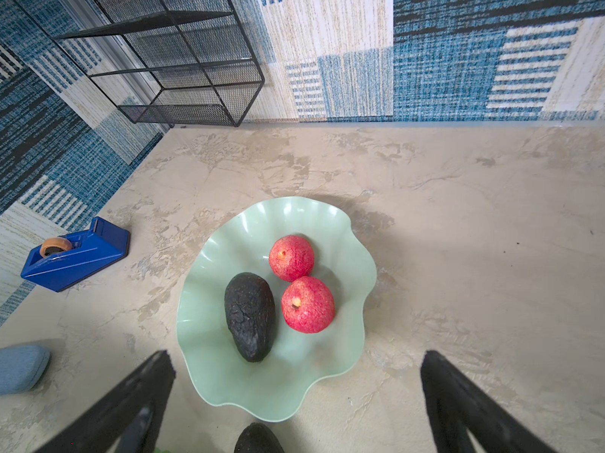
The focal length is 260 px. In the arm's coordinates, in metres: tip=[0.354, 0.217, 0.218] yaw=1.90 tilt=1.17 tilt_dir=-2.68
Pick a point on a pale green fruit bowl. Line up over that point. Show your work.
Pale green fruit bowl: pixel (266, 387)
Spot straight below the gripper: (357, 413)
Offset right in the image ≈ -0.077 m
Offset up in the image ≈ 0.019 m
Image right, in the arm's axes = (cos(yaw), sin(yaw)) = (cos(1.90), sin(1.90)) = (-0.323, 0.946)
Image up, in the arm's axes = (-sin(yaw), cos(yaw)) = (-0.946, -0.323)
Move = offset right · image right + offset up · image up = -0.077 · (-0.323, 0.946) + 0.019 · (-0.946, -0.323) = (0.007, -0.079) m
Target = tip + move = (0.354, 0.217) + (0.007, -0.079) = (0.361, 0.138) m
Length of the move = √(0.007² + (-0.079)²) = 0.079 m
Lined up before moving (within 0.02 m)? 0.079 ≥ 0.02, so no
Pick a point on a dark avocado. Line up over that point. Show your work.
Dark avocado: pixel (248, 296)
Spot straight below the gripper: (357, 413)
Offset right in the image ≈ -0.096 m
Offset up in the image ≈ 0.099 m
Image right, in the arm's axes = (cos(yaw), sin(yaw)) = (cos(1.90), sin(1.90)) = (-0.323, 0.946)
Image up, in the arm's axes = (-sin(yaw), cos(yaw)) = (-0.946, -0.323)
Move = offset right · image right + offset up · image up = -0.096 · (-0.323, 0.946) + 0.099 · (-0.946, -0.323) = (-0.063, -0.123) m
Target = tip + move = (0.354, 0.217) + (-0.063, -0.123) = (0.291, 0.094) m
Length of the move = √((-0.063)² + (-0.123)²) = 0.138 m
Lined up before moving (within 0.02 m)? 0.138 ≥ 0.02, so no
